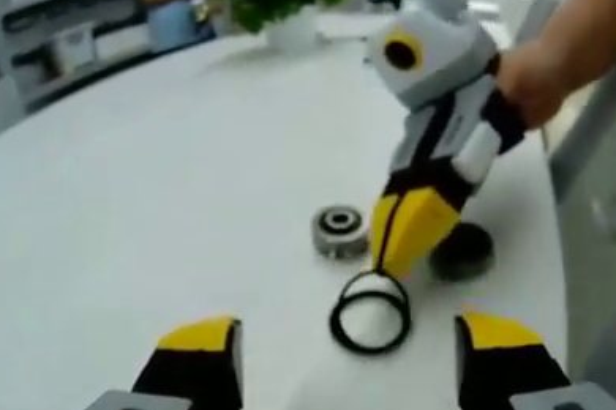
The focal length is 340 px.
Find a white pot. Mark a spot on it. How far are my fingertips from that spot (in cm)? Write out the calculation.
Where the fingertips would meet: at (353, 322), depth ≈ 11.6 cm
White pot: at (291, 37), depth ≈ 84.9 cm
Ahead = object depth - fingertip depth = 84.9 - 11.6 = 73.3 cm
Right of the fingertips ≈ -14.5 cm
Down from the fingertips ≈ -40.3 cm
Distance = √(ahead² + right² + down²) = √(73.3² + (-14.5)² + (-40.3)²) = 84.9 cm
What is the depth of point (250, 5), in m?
0.771
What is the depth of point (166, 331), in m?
0.169
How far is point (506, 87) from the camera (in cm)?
21.1
